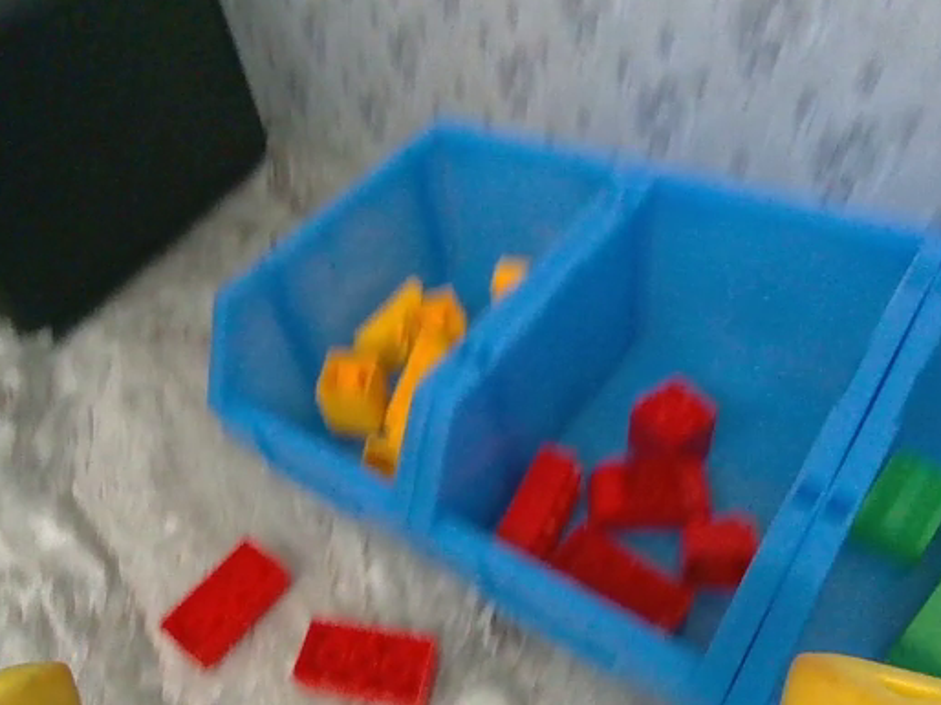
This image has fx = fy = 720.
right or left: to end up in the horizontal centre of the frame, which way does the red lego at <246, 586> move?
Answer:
Right.
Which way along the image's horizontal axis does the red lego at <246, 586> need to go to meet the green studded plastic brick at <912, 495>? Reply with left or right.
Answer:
Right.
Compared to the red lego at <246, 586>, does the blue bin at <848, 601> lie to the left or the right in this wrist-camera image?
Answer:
Right.
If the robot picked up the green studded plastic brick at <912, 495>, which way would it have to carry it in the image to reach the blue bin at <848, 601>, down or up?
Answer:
Down.
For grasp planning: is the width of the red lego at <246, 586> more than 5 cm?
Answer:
No.
